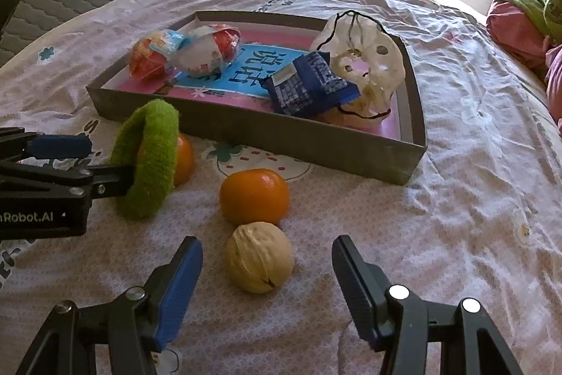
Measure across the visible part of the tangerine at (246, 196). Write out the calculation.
Actual span ≈ 3.8 cm
Edge pixels: (219, 197), (289, 195)
Apparent span = sqrt((289 - 219)^2 + (197 - 195)^2) = 70 px
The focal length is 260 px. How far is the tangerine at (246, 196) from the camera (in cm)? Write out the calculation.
Distance from the camera = focal length * actual span / apparent span = 260 * 3.8 / 70 = 14.1 cm
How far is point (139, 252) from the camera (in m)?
0.132
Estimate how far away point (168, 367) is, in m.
0.095
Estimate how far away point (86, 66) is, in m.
0.289
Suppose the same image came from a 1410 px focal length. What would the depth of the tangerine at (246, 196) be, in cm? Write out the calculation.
Distance from the camera = focal length * actual span / apparent span = 1410 * 3.8 / 70 = 76.5 cm
